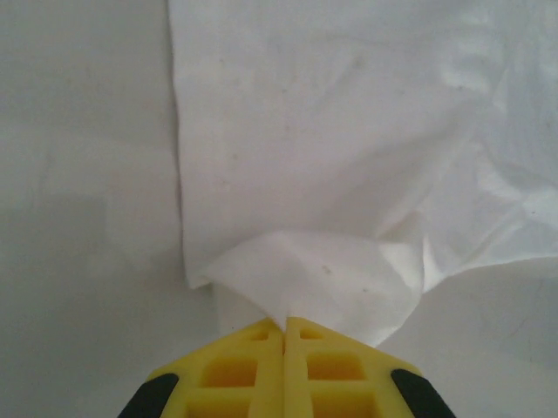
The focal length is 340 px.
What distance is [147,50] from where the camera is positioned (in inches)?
5.04

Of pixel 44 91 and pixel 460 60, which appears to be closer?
pixel 44 91

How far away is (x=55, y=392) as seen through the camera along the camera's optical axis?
10.7 cm

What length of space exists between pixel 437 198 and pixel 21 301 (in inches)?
8.45

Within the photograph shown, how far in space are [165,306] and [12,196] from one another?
6.1cm

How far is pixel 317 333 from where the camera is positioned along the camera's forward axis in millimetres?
81

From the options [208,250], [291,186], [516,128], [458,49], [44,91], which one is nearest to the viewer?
[44,91]

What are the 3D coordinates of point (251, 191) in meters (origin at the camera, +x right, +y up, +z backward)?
(-0.012, 0.007, -0.147)

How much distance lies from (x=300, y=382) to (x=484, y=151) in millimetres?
250

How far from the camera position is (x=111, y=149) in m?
0.12

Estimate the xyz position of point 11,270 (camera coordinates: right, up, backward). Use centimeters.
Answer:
(-8.1, -1.9, -10.3)

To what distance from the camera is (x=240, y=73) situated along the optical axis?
0.15m

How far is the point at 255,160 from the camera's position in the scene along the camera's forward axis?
14.9 centimetres

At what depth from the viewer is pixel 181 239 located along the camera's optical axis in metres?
0.13

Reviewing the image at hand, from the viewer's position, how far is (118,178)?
0.12m

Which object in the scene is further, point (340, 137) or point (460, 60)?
point (460, 60)

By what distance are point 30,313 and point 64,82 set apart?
75 mm

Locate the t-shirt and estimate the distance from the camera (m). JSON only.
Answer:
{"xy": [331, 174], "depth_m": 0.172}
